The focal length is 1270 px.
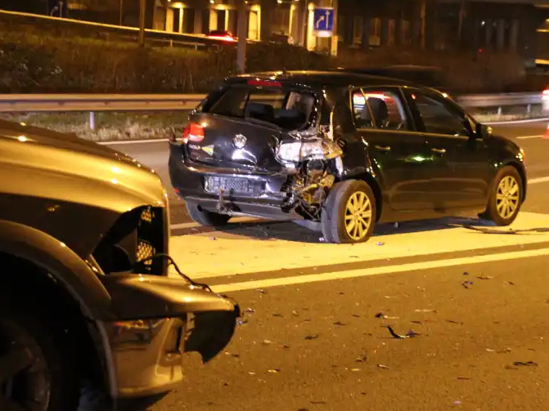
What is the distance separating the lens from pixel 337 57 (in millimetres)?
54950

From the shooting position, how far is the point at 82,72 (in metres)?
36.3

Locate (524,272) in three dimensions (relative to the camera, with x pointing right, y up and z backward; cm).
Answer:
(202, -54, -1029)

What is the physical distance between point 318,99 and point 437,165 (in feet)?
4.98

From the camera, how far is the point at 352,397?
6465 millimetres

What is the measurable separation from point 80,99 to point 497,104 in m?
13.6

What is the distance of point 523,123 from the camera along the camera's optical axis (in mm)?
29184

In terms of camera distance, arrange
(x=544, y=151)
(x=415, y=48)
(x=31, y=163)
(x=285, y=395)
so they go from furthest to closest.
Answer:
(x=415, y=48) > (x=544, y=151) > (x=285, y=395) > (x=31, y=163)

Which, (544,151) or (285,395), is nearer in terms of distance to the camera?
(285,395)

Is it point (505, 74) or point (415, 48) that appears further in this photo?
point (415, 48)

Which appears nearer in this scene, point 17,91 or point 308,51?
point 17,91

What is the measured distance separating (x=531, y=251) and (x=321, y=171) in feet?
6.88

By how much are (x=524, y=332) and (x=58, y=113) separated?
697 inches

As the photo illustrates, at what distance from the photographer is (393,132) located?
11.3 meters

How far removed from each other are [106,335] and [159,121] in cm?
2154

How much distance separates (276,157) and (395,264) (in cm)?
135

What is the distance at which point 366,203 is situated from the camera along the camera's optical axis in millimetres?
11151

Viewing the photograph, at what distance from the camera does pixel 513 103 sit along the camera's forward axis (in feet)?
109

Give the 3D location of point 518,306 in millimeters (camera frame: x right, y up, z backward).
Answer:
(1712, -712, -8923)

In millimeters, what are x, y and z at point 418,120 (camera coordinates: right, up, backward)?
(1311, 775, -11579)

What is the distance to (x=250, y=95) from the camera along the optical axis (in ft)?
36.1

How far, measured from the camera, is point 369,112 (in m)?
11.3

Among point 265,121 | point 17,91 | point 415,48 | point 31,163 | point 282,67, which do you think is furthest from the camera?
point 415,48
